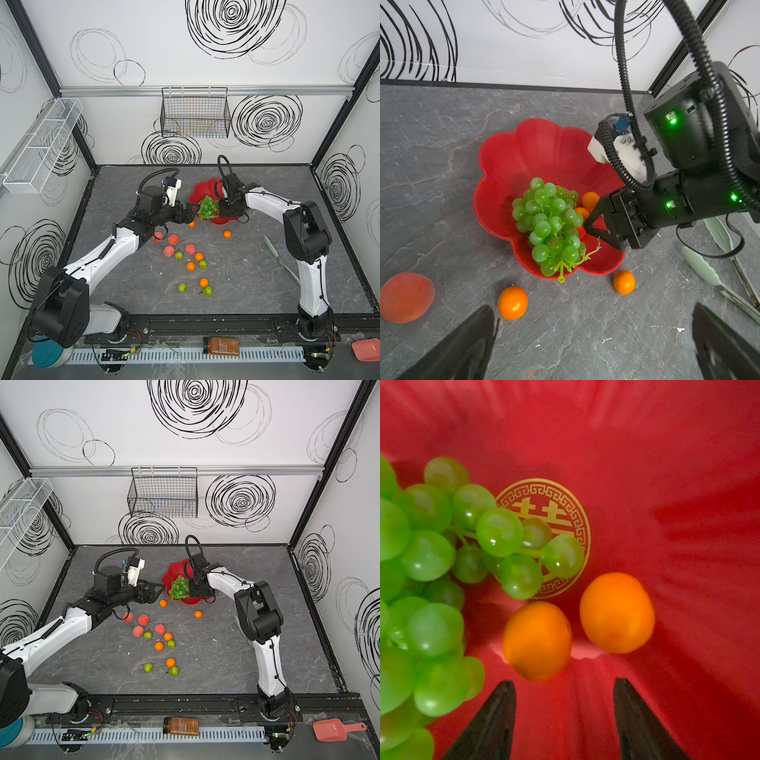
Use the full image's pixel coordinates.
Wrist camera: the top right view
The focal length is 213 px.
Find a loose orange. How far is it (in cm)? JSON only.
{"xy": [513, 302], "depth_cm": 23.4}
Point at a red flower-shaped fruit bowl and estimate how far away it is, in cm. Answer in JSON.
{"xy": [535, 147], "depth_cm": 36.1}
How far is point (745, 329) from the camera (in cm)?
39.9
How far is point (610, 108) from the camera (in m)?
0.572
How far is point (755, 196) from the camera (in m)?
0.170
